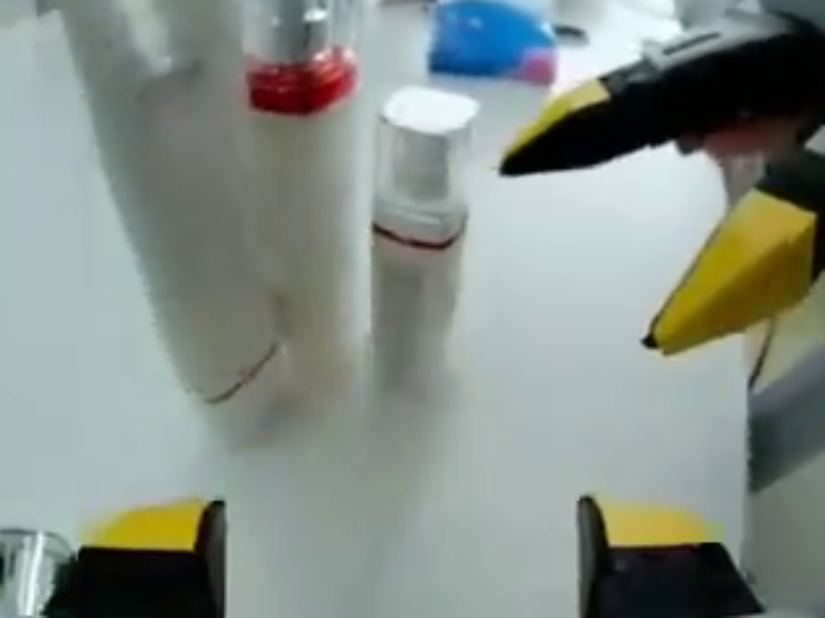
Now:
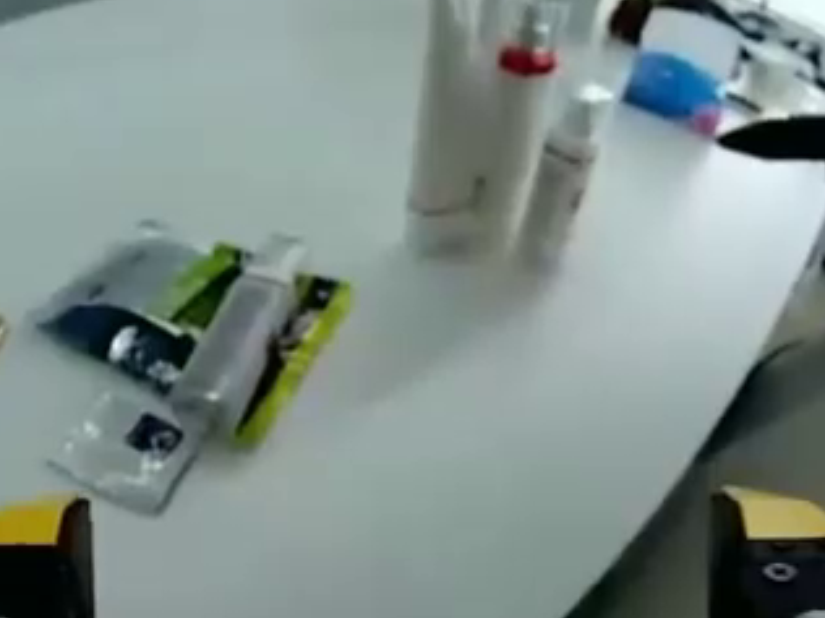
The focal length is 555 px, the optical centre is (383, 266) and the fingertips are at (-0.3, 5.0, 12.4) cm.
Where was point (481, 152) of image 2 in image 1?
[267, 260]
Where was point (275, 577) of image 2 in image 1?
out of view
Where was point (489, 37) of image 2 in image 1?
[220, 63]
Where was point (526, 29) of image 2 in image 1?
[292, 26]
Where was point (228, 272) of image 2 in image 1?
out of view
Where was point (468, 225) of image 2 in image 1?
[287, 372]
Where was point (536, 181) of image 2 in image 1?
[374, 277]
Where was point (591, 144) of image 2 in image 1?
[453, 208]
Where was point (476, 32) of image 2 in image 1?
[171, 57]
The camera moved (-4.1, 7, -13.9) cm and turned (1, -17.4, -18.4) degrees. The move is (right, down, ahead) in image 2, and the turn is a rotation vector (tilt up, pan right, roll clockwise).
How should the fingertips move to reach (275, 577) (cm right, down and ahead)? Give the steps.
Same point in image 1: out of view, so can't triangulate
Depth ≈ 19.0 cm
Right of the camera ≈ -4.2 cm
Down from the camera ≈ 12.2 cm
Offset = (right, down, depth) - fingertips = (-4.2, 12.2, 19.0) - (-0.3, 5.0, 12.4) = (-3.9, 7.2, 6.6) cm
Between the fingers? no
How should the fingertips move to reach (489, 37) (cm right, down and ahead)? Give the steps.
Same point in image 1: (220, 63)
Lens distortion: too large to triangulate
Depth ≈ 28.0 cm
Right of the camera ≈ 5.8 cm
Down from the camera ≈ -12.5 cm
Offset = (right, down, depth) - fingertips = (5.8, -12.5, 28.0) - (-0.3, 5.0, 12.4) = (6.1, -17.5, 15.6) cm
Between the fingers? no
